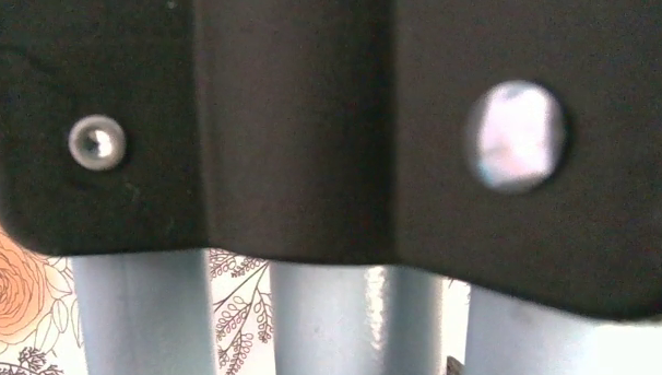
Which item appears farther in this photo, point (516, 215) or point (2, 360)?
point (2, 360)

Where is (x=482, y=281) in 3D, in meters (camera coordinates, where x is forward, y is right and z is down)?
(0.048, 0.015, 0.010)

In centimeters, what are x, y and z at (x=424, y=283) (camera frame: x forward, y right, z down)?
(6.0, 1.2, 1.2)

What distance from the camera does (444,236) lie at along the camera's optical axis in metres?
0.050

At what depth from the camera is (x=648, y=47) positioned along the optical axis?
0.039 metres

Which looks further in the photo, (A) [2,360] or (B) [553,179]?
(A) [2,360]

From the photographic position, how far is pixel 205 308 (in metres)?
0.065

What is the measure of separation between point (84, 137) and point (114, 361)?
0.097 feet

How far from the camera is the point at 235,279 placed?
14.5cm

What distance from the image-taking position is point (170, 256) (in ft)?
0.195

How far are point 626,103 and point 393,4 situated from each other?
0.074 feet

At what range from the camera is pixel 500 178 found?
46 mm

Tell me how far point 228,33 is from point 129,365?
0.044m

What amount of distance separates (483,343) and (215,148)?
3.8 centimetres

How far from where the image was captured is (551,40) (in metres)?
0.042

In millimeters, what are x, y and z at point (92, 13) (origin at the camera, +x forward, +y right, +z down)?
(51, -26, -19)

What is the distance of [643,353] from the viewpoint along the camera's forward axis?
0.049 m

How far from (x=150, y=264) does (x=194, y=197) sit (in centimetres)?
1.2

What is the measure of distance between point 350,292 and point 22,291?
14.0cm

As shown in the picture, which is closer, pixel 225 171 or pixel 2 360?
pixel 225 171

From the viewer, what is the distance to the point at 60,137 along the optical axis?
0.053 m
